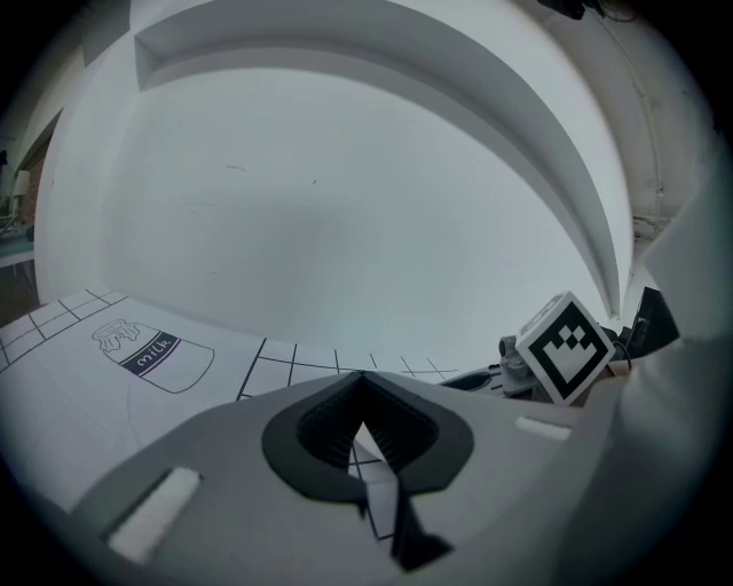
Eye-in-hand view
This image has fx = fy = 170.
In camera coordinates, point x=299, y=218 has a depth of 12.1 inches.
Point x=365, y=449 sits 5.3 inches from the camera.
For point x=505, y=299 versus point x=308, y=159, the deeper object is point x=505, y=299.
